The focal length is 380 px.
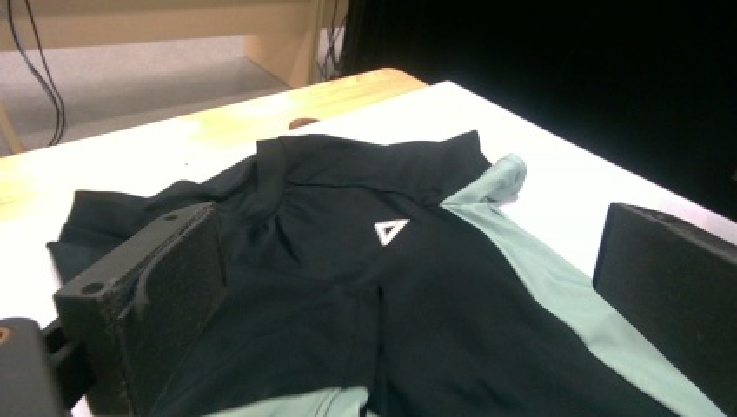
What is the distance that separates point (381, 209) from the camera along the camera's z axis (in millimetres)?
272

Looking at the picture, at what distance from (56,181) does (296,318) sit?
0.788 ft

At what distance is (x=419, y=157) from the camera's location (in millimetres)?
356

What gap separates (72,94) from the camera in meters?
1.529

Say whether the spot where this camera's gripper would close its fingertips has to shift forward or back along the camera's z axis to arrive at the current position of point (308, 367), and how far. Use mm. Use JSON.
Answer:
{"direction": "forward", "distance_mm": 44}

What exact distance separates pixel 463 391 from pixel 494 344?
0.119 feet

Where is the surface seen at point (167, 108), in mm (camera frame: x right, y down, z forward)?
(-853, -426, 1594)

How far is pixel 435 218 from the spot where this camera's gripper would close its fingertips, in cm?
15.2

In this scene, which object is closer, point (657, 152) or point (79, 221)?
point (79, 221)

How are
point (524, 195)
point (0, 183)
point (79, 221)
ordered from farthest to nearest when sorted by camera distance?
point (524, 195) → point (0, 183) → point (79, 221)

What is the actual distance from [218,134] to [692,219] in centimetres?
49.3

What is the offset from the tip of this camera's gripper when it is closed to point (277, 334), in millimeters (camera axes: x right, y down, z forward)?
(-51, 50, 58)

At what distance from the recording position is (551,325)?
22.6 centimetres

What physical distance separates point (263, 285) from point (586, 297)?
0.204m

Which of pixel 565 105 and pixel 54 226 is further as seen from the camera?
pixel 565 105

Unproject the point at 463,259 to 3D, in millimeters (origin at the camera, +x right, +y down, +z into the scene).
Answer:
(58, 31, 233)

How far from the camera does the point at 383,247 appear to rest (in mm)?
238

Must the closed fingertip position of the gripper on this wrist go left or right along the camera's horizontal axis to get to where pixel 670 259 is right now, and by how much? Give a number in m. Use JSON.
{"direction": "right", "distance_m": 0.050}

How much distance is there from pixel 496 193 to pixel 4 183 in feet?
1.244

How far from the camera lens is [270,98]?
1.482 feet

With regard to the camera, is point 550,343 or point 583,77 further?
point 583,77

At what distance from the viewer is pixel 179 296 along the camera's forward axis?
7.2 centimetres

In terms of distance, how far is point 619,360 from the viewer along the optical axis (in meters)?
0.226

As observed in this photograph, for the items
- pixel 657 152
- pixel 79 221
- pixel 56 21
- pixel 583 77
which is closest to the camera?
pixel 79 221

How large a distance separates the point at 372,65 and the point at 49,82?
1024mm

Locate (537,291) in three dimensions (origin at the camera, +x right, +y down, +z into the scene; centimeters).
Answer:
(10.8, 5.3, 24.1)

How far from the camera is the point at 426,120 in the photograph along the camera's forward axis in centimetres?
44.3
